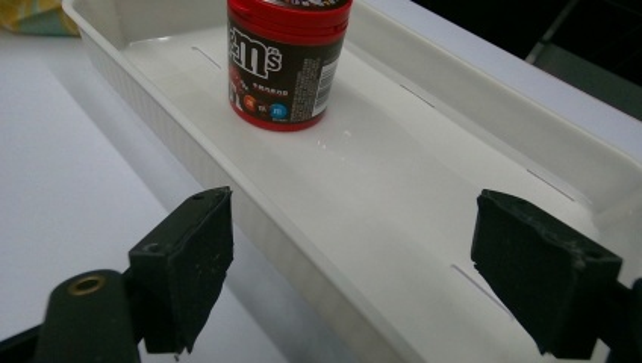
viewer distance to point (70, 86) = 196 mm
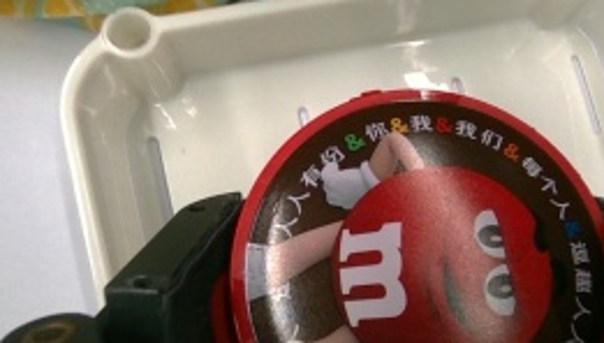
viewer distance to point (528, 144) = 80 mm
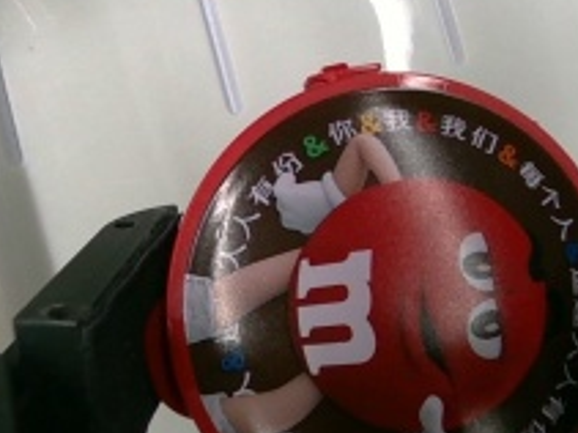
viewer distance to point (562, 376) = 70 mm
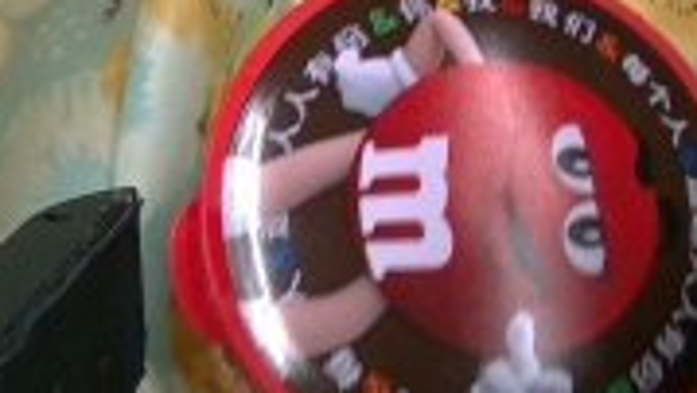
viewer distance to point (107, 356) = 84 mm
